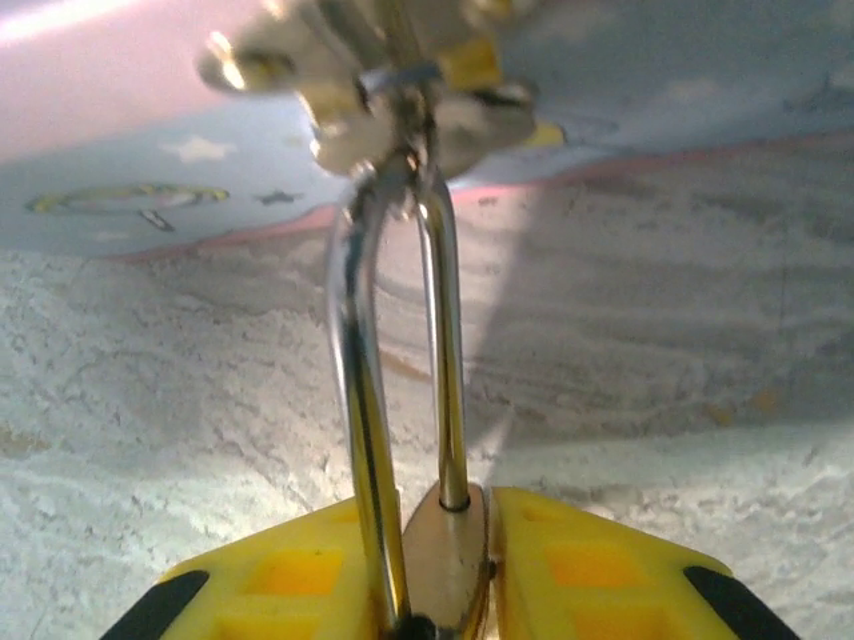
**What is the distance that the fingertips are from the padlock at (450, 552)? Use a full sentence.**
The Euclidean distance from the gripper fingertips to the padlock at (450, 552) is 2 cm.

